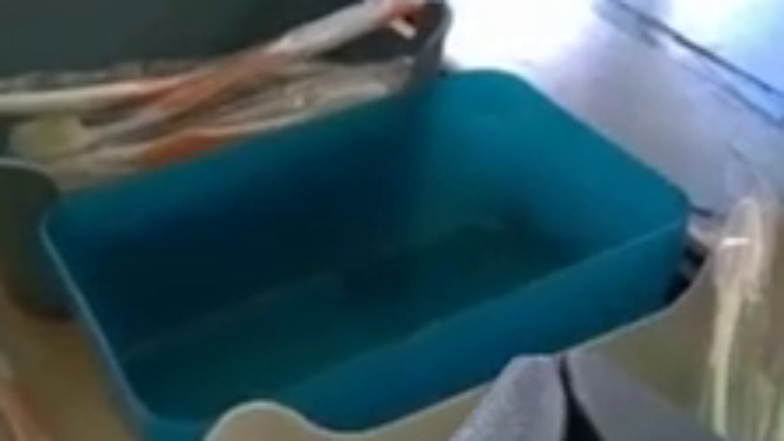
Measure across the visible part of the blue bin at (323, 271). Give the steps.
Real size ≈ 19.1 cm
Edge pixels: (113, 378), (595, 137)
Size in the image = √((595 - 113)² + (378 - 137)²) = 539 px
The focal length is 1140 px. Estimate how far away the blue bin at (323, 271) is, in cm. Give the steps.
Depth = focal length × real size / size in the image = 1140 × 19.1 / 539 = 40.4 cm
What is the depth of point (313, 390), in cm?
29.4
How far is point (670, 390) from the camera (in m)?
0.341
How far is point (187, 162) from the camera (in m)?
0.394
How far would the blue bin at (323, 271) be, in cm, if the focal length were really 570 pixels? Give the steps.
Depth = focal length × real size / size in the image = 570 × 19.1 / 539 = 20.2 cm
